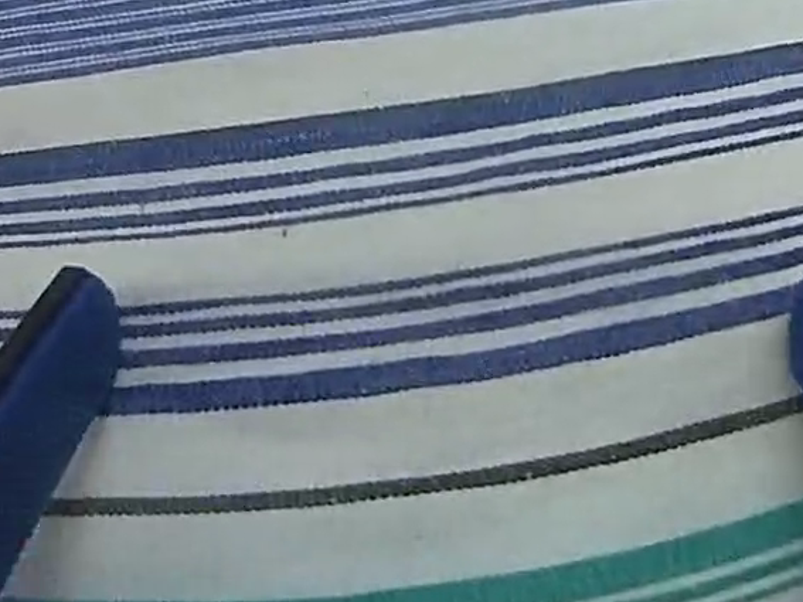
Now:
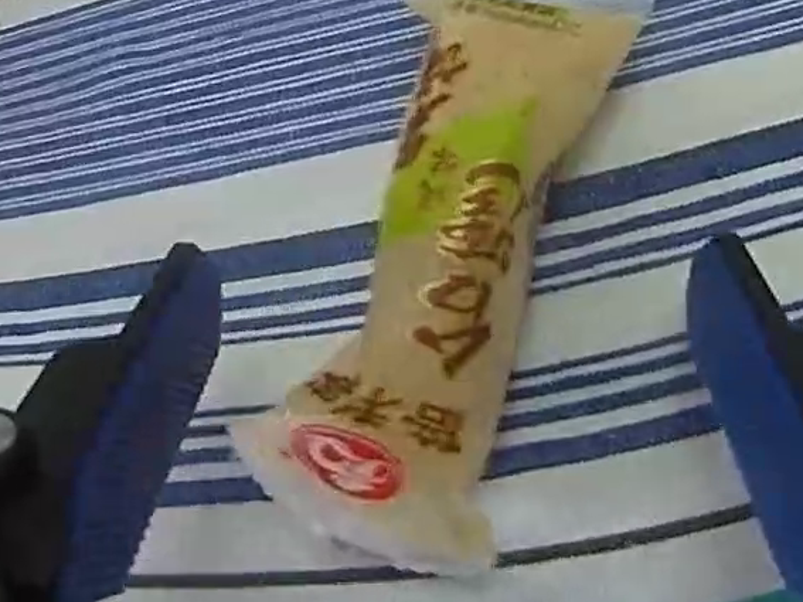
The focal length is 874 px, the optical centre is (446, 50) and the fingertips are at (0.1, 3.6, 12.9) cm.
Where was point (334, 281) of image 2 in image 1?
[205, 183]
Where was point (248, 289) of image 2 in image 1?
[121, 186]
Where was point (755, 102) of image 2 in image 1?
[654, 41]
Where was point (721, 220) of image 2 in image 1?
[624, 144]
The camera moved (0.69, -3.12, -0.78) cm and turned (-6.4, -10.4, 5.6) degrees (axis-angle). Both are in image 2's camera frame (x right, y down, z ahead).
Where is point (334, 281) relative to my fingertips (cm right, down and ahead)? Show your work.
Same point in image 1: (205, 183)
Lens distortion: small
Without the rotation = (205, 183) rotated by (6.4, 10.4, -5.6) degrees = (380, 96)
Parallax in y = 96 - 281 = -185 px
Pixels from centre = 96 - 50 = 46 px
Depth = (focal length * move down - pixels from centre * move ahead) / parallax = (874 * (-3.12) - 46 * (-0.78)) / (-185) = (-2726.88 - (-35.88)) / (-185) = -2691 / (-185) = 14.5 cm
Right of the camera = (x - centre x) * depth / focal length = (334 - 446) * 14.5 / 874 = -1.9 cm
Down from the camera = (y - centre y) * depth / focal length = (281 - 50) * 14.5 / 874 = 3.8 cm
Offset = (right, down, depth) - fingertips = (-1.9, 3.8, 14.5) - (0.1, 3.6, 12.9) = (-2.0, 0.2, 1.6) cm
Between the fingers? maybe
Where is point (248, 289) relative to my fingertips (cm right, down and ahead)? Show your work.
Same point in image 1: (121, 186)
Lens distortion: noticeable, but triangulation still works here
Without the rotation = (121, 186) rotated by (6.4, 10.4, -5.6) degrees = (304, 105)
Parallax in y = 105 - 289 = -184 px
Pixels from centre = 105 - 50 = 55 px
Depth = (focal length * move down - pixels from centre * move ahead) / parallax = (874 * (-3.12) - 55 * (-0.78)) / (-184) = (-2726.88 - (-42.9)) / (-184) = -2683.98 / (-184) = 14.6 cm
Right of the camera: about -3.5 cm
Down from the camera: about 4.2 cm
Offset = (right, down, depth) - fingertips = (-3.5, 4.2, 14.6) - (0.1, 3.6, 12.9) = (-3.6, 0.6, 1.7) cm
Between the fingers? maybe
